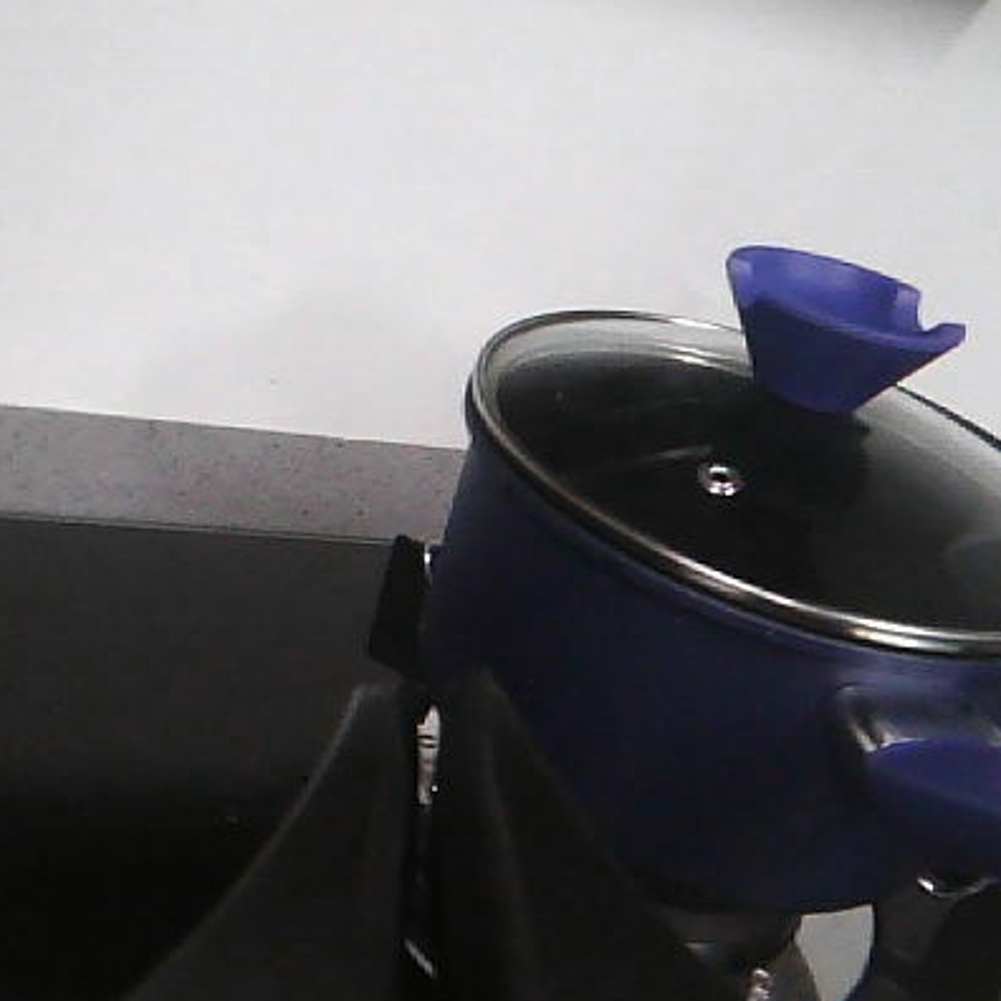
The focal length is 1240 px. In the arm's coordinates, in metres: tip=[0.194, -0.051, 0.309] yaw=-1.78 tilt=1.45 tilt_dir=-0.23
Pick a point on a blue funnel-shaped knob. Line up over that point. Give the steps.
Blue funnel-shaped knob: pixel (835, 329)
Spot straight below the gripper: below the picture
Gap right in the picture ~ 0.099 m
Gap up in the picture ~ 0.174 m
Picture right, in the arm's axes = (cos(yaw), sin(yaw)) = (cos(-1.78), sin(-1.78)) = (-0.208, -0.978)
Picture up, in the arm's axes = (-sin(yaw), cos(yaw)) = (0.978, -0.208)
Move = gap right * picture right + gap up * picture up = 0.099 * (-0.208, -0.978) + 0.174 * (0.978, -0.208) = (0.150, -0.133) m
New position = tip + move = (0.194, -0.051) + (0.150, -0.133) = (0.344, -0.184) m
Length of the move = sqrt(0.150**2 + (-0.133)**2) = 0.200 m
Lined up before moving (within 0.02 m)? 0.200 >= 0.02, so no
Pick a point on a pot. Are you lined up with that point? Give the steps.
Pot: pixel (686, 673)
Spot straight below the gripper: below the picture
Gap right in the picture ~ 0.075 m
Gap up in the picture ~ 0.127 m
Picture right, in the arm's axes = (cos(yaw), sin(yaw)) = (cos(-1.78), sin(-1.78)) = (-0.208, -0.978)
Picture up, in the arm's axes = (-sin(yaw), cos(yaw)) = (0.978, -0.208)
Move = gap right * picture right + gap up * picture up = 0.075 * (-0.208, -0.978) + 0.127 * (0.978, -0.208) = (0.109, -0.100) m
New position = tip + move = (0.194, -0.051) + (0.109, -0.100) = (0.303, -0.151) m
Length of the move = sqrt(0.109**2 + (-0.100)**2) = 0.148 m
Lined up (within 0.02 m)? 0.148 >= 0.02, so no
